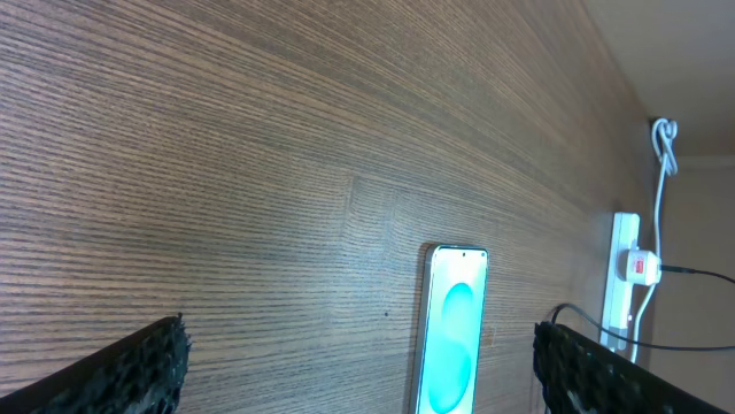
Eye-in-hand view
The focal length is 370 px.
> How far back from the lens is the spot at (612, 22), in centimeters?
approximately 46.7 cm
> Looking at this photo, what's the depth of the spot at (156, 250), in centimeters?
approximately 14.1 cm
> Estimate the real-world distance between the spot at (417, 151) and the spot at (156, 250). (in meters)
approximately 0.161 m
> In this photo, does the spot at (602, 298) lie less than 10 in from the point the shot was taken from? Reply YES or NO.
NO
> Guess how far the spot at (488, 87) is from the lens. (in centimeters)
approximately 30.0 cm
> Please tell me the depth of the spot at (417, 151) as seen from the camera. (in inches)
approximately 9.6 in
